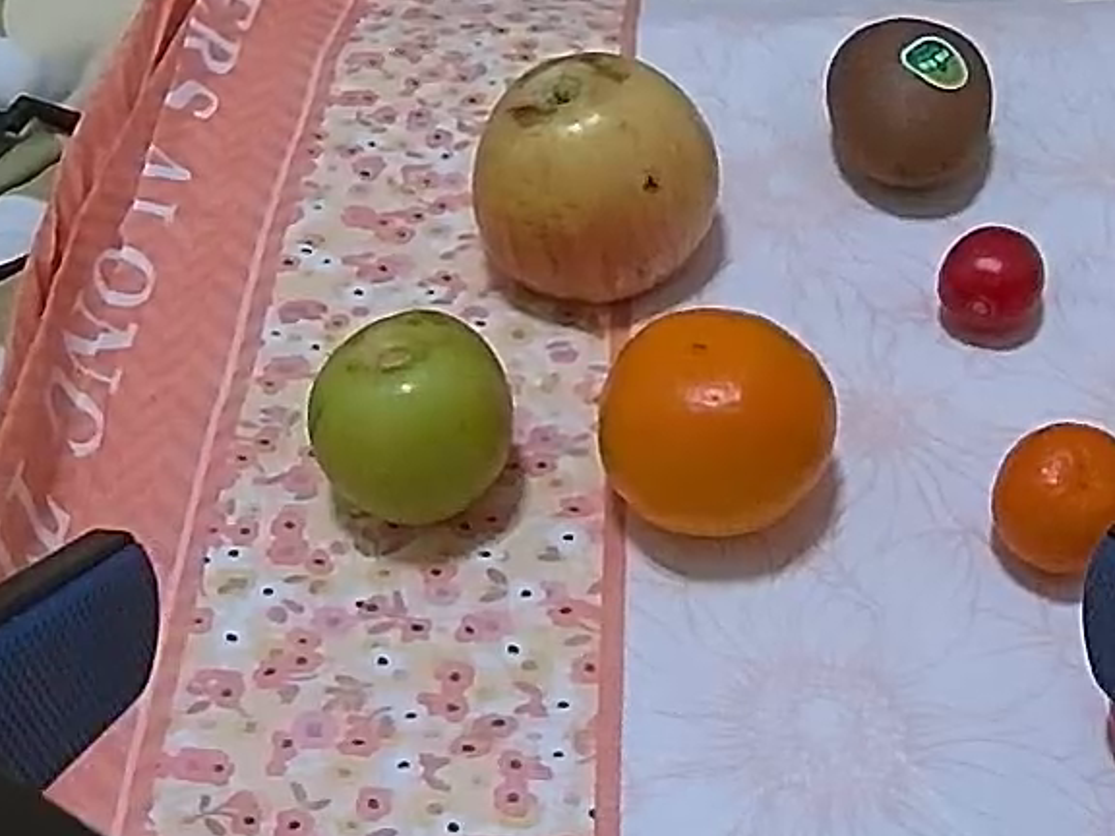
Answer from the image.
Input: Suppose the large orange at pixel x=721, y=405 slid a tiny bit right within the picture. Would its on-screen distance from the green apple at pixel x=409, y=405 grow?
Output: Yes.
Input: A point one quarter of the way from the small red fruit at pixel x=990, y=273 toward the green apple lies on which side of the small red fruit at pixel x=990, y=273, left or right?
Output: Left.
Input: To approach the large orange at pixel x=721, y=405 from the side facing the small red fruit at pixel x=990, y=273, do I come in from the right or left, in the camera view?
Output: Right.
